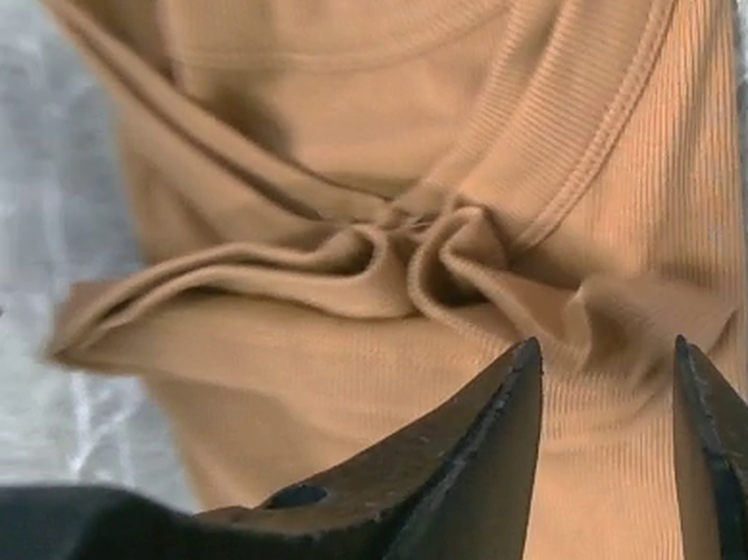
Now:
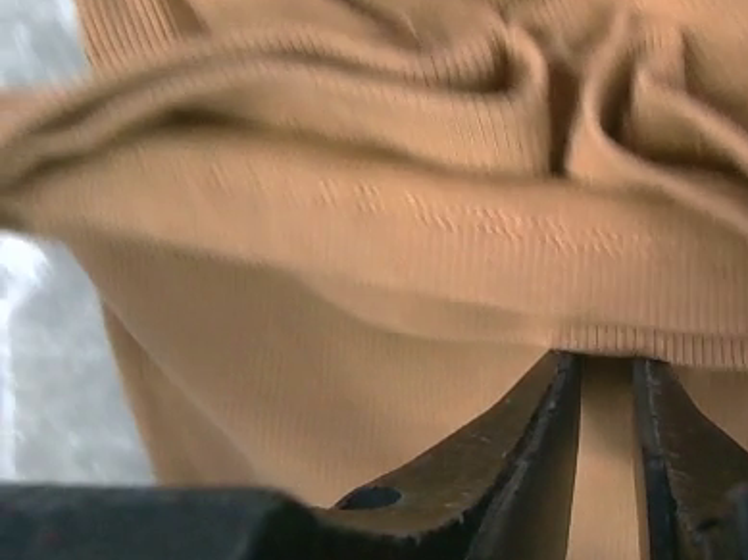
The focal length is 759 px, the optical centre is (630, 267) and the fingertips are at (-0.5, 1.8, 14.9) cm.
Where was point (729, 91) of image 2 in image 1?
[522, 244]
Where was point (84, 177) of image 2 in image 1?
[136, 336]
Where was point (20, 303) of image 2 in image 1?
[131, 415]
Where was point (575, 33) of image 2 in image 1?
[423, 214]
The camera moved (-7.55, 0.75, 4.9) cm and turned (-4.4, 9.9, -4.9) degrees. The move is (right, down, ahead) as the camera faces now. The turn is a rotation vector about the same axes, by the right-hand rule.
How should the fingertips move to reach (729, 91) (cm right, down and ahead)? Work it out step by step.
Match in image 1: (522, 244)
Lens distortion: small
Corrected for the turn = (522, 244) rotated by (4.4, -9.9, 4.9) degrees = (388, 168)
Disparity in x = 388 - 729 = -341 px
Pixels from centre = 388 - 630 = -242 px
Depth = (focal length * move right - pixels from centre * move ahead) / disparity = (759 * (-7.55) - (-242) * 4.9) / (-341) = (-5730.45 - (-1185.8)) / (-341) = -4544.65 / (-341) = 13.3 cm
Right of the camera = (x - centre x) * depth / focal length = (729 - 630) * 13.3 / 759 = 1.7 cm
Down from the camera = (y - centre y) * depth / focal length = (91 - 267) * 13.3 / 759 = -3.1 cm
From the fingertips = (right, down, depth) - fingertips = (1.7, -3.1, 13.3) - (-0.5, 1.8, 14.9) = (2.2, -4.9, -1.6) cm
Between the fingers? no
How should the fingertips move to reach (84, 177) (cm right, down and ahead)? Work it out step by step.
Match in image 1: (136, 336)
Lens distortion: small
Corrected for the turn = (136, 336) rotated by (4.4, -9.9, 4.9) degrees = (-78, 229)
Disparity in x = -78 - 84 = -162 px
Pixels from centre = -78 - 630 = -708 px
Depth = (focal length * move right - pixels from centre * move ahead) / disparity = (759 * (-7.55) - (-708) * 4.9) / (-162) = (-5730.45 - (-3469.2)) / (-162) = -2261.25 / (-162) = 14.0 cm
Right of the camera = (x - centre x) * depth / focal length = (84 - 630) * 14.0 / 759 = -10.1 cm
Down from the camera = (y - centre y) * depth / focal length = (177 - 267) * 14.0 / 759 = -1.7 cm
From the fingertips = (right, down, depth) - fingertips = (-10.1, -1.7, 14.0) - (-0.5, 1.8, 14.9) = (-9.6, -3.5, -0.9) cm
Between the fingers? no
